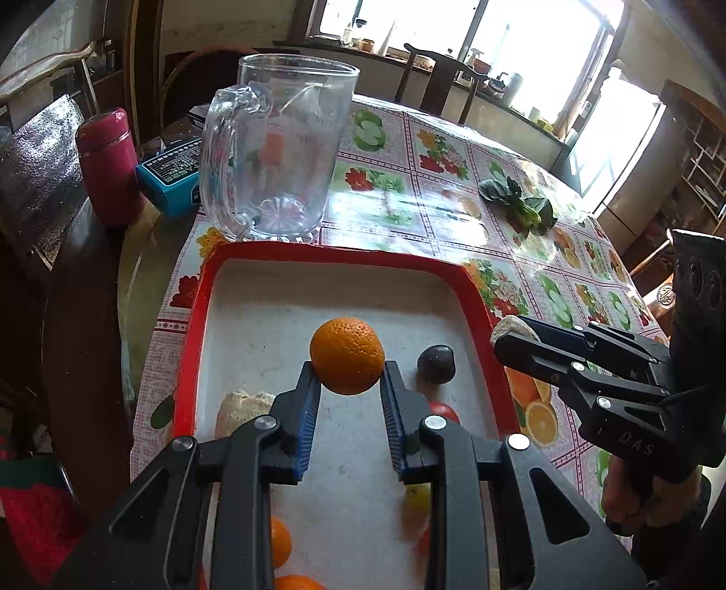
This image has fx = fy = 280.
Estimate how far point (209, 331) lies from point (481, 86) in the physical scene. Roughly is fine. 1.80 meters.
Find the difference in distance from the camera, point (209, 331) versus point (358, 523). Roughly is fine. 0.04 meters.
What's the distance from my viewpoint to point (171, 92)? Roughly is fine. 1.05 meters.
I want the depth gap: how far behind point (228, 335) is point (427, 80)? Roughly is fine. 0.92 meters.
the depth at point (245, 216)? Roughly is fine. 0.19 meters.
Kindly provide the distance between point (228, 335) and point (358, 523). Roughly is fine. 0.14 meters.
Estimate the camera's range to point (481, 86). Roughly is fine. 1.14 meters.
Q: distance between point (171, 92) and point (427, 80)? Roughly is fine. 1.46 meters.
